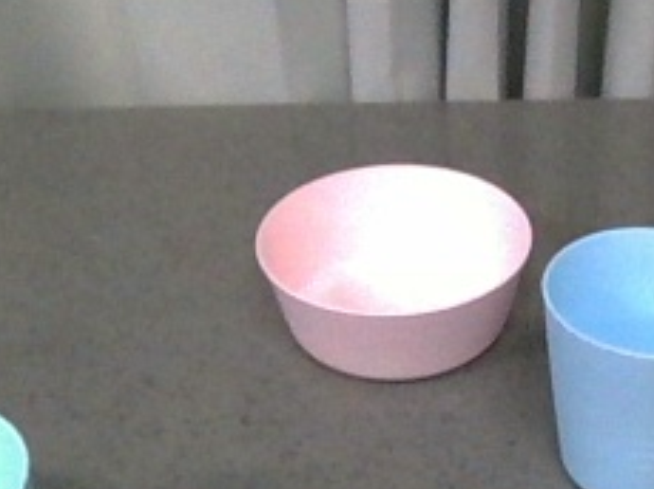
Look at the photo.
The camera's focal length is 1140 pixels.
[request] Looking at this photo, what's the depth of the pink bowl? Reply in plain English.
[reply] Depth: 55.3 cm.
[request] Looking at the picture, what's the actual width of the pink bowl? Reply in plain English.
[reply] About 11.4 cm across.
